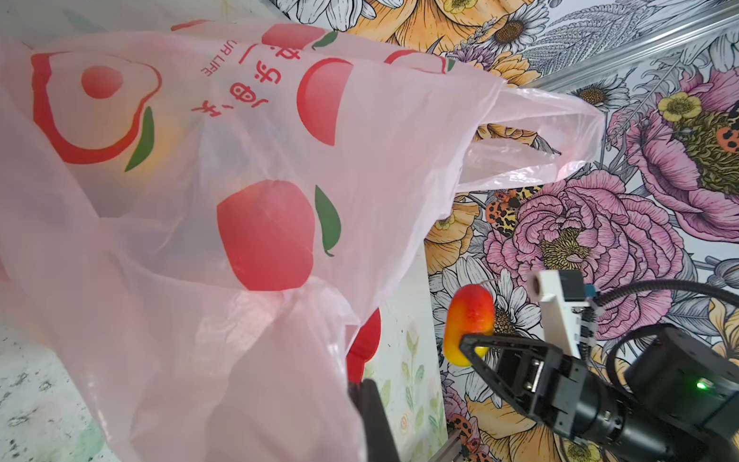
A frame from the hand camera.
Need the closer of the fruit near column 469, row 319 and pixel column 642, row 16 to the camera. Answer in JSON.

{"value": "fruit near column 469, row 319"}

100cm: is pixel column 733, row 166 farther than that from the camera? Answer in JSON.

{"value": false}

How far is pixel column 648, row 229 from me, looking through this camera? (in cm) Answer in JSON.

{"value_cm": 66.4}

